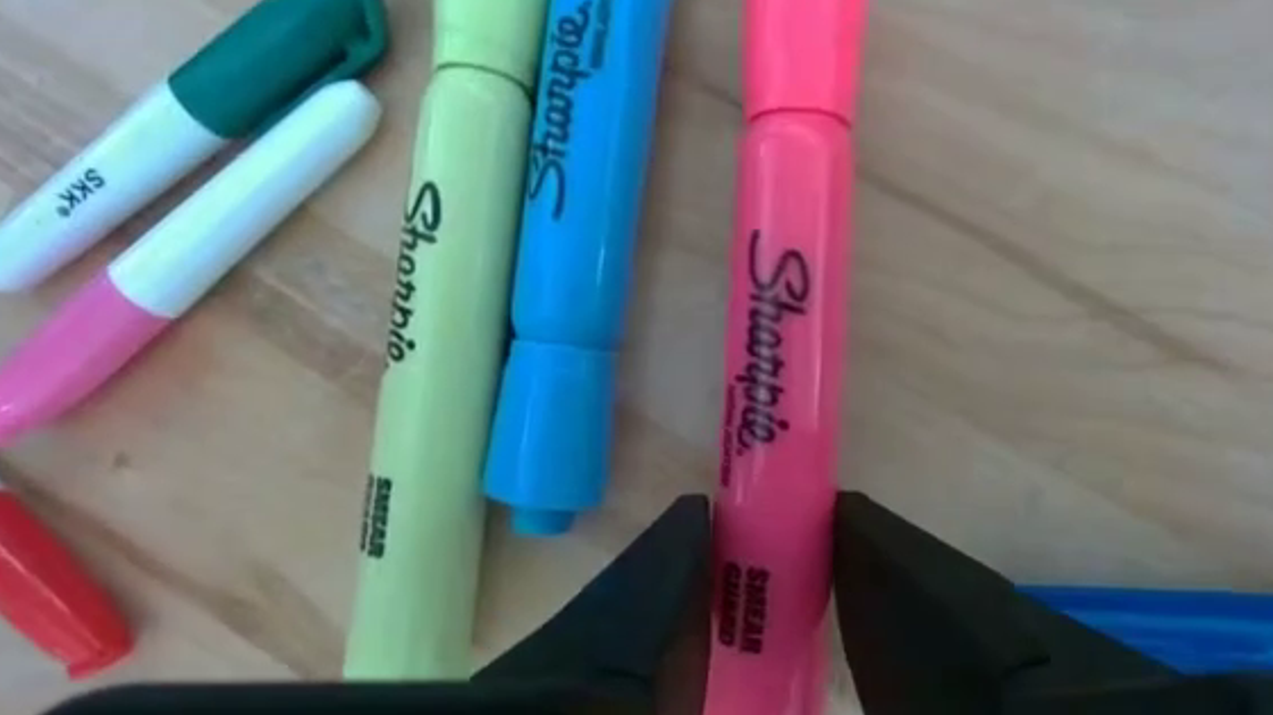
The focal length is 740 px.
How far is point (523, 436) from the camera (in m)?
0.105
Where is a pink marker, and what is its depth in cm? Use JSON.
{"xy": [783, 316], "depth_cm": 9.5}
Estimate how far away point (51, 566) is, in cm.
12.4
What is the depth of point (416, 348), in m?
0.107
